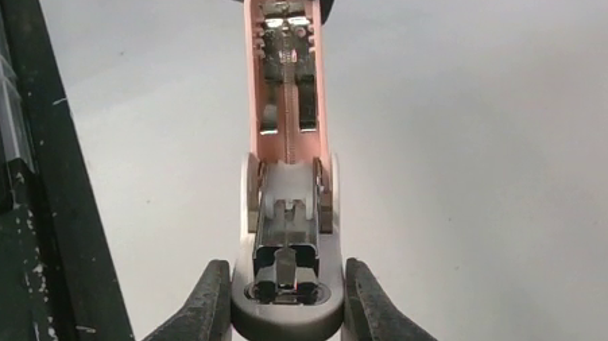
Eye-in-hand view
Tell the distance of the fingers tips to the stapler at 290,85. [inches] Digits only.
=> 2.1
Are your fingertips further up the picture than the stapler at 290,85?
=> no
